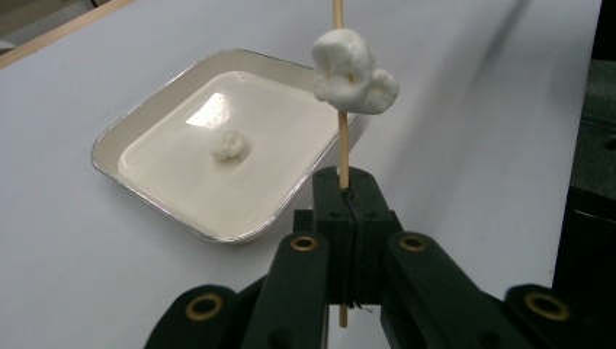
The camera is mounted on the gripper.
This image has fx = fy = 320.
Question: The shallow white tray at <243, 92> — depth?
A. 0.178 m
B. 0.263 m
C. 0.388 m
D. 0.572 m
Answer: B

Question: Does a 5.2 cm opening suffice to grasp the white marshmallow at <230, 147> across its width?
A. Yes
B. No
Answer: A

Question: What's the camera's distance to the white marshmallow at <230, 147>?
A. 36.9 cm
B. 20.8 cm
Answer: B

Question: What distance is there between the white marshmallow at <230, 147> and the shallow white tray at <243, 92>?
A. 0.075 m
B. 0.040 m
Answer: A

